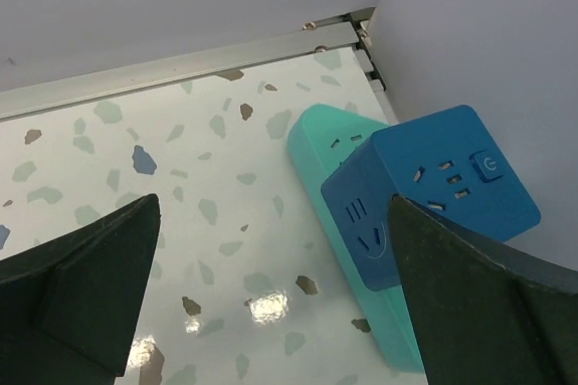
Operator: One person says the dark blue cube plug located at (429, 193) is left of the teal socket strip located at (334, 153) in the camera view; another says right. Which word did the correct person use: left or right?
Robot: right
Operator: Someone says the teal socket strip located at (334, 153) is nearer to the camera than the dark blue cube plug located at (429, 193). Are they right?
Robot: no
Operator: If this were one lens of a stereo pair, which would show the larger disparity between left and right images: the teal socket strip located at (334, 153) or the dark blue cube plug located at (429, 193)?
Robot: the dark blue cube plug
Operator: From the camera's view, to catch the teal socket strip located at (334, 153) before it topples sideways into the dark blue cube plug located at (429, 193), put the support on its right or left side?
Robot: right
